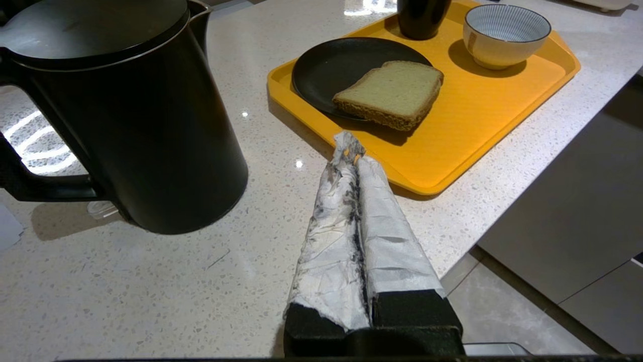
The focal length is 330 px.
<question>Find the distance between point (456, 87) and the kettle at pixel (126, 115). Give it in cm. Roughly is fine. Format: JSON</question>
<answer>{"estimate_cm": 42}</answer>
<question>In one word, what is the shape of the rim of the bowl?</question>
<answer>Round</answer>
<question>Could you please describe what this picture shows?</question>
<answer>A gripper with jaws wrapped in white material extends over a speckled pale countertop, on which there are a black kettle and a yellow tray holding a slice of bread, a dark plate, a dark cup and a bowl.</answer>
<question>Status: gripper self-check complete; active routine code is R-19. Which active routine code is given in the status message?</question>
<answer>The active routine code is R-19.</answer>
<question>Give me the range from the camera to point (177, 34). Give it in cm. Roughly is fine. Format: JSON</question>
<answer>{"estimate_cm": 21}</answer>
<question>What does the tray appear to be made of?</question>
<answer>Apparently plastic</answer>
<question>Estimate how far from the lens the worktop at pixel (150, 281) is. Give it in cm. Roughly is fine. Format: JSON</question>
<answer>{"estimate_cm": 29}</answer>
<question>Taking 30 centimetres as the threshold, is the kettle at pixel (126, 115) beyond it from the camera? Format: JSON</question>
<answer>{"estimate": false}</answer>
